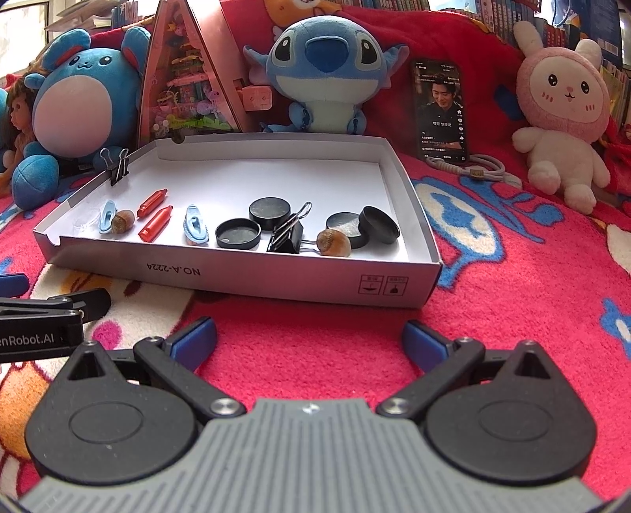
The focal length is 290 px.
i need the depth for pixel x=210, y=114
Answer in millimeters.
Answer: Approximately 332 mm.
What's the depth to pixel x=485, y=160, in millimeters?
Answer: The camera is 357 mm from pixel x=485, y=160.
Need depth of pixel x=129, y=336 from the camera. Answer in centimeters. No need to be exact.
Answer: 14 cm, roughly.
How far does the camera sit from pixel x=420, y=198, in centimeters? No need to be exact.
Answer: Maybe 27 cm.
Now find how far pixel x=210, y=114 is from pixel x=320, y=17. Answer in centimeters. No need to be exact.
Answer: Straight line: 19 cm.
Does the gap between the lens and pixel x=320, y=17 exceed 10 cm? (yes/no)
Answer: Yes.
